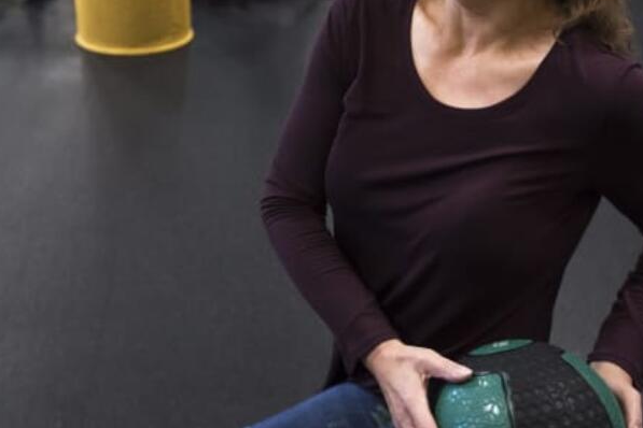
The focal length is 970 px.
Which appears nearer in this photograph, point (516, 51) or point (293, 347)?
point (516, 51)

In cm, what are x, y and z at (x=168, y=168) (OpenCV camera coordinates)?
(-49, -15, 310)

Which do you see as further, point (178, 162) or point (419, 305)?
point (178, 162)

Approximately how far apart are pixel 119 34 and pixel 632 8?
9.32 ft

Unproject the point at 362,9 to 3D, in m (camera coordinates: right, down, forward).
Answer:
(0.05, -0.23, 1.05)

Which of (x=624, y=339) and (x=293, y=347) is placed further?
(x=293, y=347)

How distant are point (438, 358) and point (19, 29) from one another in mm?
4055

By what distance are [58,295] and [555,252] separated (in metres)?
1.65

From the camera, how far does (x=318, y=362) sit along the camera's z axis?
2177 mm

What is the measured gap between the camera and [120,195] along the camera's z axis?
9.54 ft

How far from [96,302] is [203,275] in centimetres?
28

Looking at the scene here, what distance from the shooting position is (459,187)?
973 millimetres

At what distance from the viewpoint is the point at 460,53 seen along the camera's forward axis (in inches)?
39.8

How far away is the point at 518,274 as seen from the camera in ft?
3.33

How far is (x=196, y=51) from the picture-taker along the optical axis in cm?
427

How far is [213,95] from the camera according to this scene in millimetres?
3746

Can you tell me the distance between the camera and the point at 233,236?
2703mm

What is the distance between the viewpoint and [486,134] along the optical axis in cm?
96

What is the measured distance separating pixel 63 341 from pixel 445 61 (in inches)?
58.2

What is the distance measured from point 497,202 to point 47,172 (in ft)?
7.71

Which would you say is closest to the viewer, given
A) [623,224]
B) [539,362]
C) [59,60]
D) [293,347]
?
[539,362]

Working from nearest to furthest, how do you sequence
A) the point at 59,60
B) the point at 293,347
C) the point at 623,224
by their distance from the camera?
the point at 293,347 → the point at 623,224 → the point at 59,60

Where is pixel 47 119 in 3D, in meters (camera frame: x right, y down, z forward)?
(-1.00, -0.34, 3.48)
